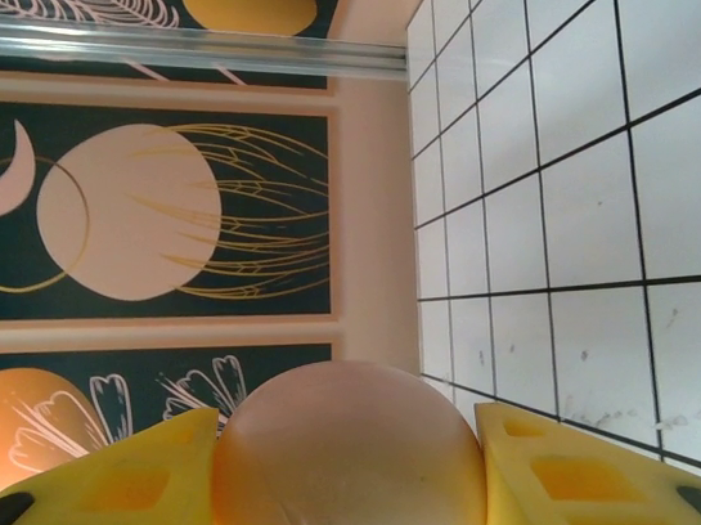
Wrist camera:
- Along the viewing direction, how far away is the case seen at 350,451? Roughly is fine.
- around 8 cm
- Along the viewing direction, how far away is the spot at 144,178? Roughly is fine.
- around 73 cm
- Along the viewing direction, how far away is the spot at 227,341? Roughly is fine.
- around 73 cm
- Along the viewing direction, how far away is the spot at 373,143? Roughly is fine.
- around 80 cm
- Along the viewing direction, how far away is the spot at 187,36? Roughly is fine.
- around 73 cm
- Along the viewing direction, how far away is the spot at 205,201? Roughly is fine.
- around 74 cm
